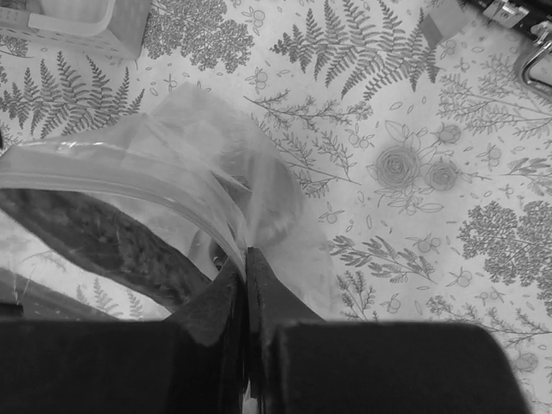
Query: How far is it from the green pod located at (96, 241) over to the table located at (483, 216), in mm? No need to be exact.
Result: Roughly 340 mm.
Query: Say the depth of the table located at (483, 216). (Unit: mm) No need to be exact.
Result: It's roughly 356 mm from the lens.
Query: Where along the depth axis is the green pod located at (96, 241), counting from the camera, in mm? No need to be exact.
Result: Its depth is about 137 mm.
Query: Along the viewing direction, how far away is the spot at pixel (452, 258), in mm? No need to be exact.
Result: Approximately 356 mm.
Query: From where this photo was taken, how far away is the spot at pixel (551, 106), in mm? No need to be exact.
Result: Around 358 mm.
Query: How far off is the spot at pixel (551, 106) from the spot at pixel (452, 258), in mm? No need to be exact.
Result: About 165 mm.
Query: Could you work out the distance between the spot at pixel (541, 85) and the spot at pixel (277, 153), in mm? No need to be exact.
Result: Just about 242 mm.
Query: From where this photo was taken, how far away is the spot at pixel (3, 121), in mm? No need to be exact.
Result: The camera is 358 mm from the spot at pixel (3, 121).
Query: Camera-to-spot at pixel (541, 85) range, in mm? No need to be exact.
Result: It's roughly 347 mm from the lens.
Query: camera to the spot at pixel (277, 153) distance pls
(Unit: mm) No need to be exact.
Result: 356 mm or so.
